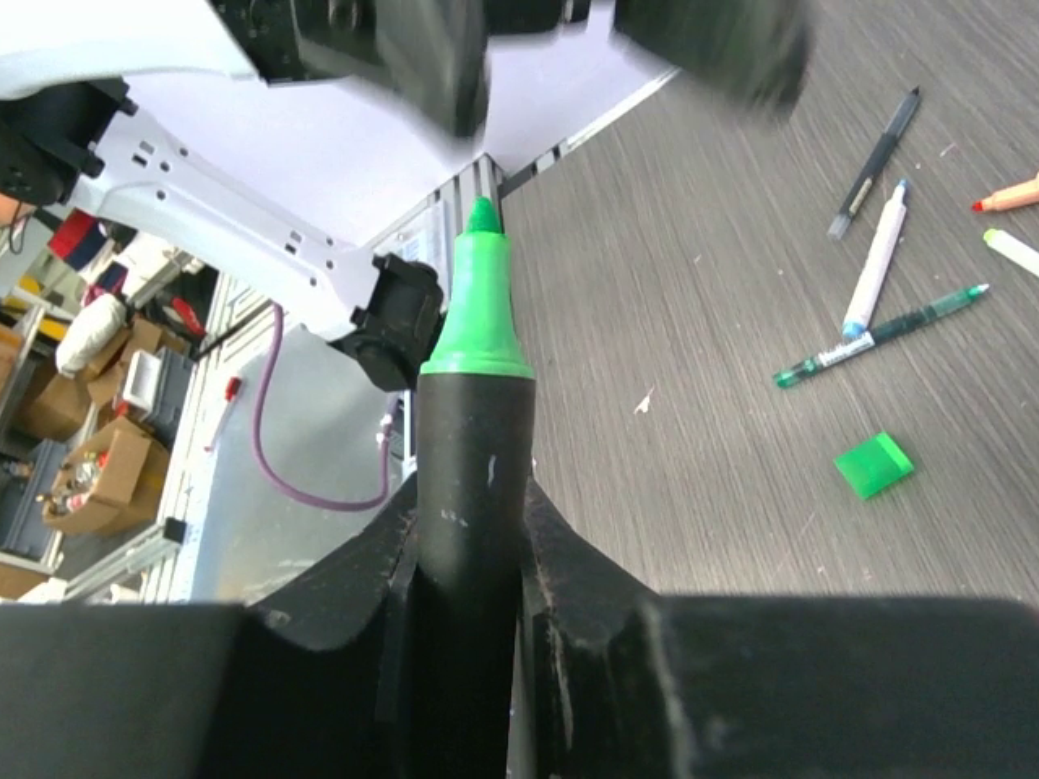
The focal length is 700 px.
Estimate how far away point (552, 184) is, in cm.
69.7
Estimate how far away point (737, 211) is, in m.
0.524
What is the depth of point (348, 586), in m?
0.085
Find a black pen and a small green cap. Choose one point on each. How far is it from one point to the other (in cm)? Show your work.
Black pen: pixel (909, 104), depth: about 46.0 cm
Small green cap: pixel (877, 463), depth: about 36.8 cm
Gap in the image plane: about 24.1 cm
Depth gap = 46.0 - 36.8 = 9.2 cm
Distance = sqrt(gap in the image plane^2 + depth gap^2) = sqrt(24.1^2 + 9.2^2) = 25.8 cm
